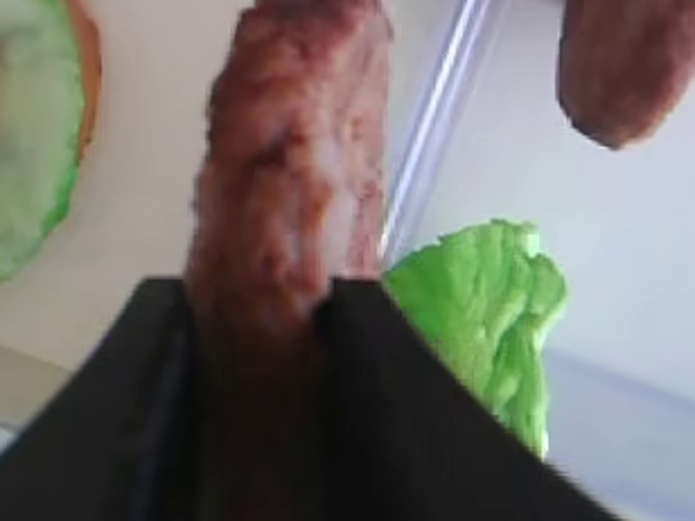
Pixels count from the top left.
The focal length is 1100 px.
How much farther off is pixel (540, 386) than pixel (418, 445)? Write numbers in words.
six inches
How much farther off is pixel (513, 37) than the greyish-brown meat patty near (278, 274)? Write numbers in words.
seven inches
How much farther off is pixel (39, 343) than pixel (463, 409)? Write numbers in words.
nine inches
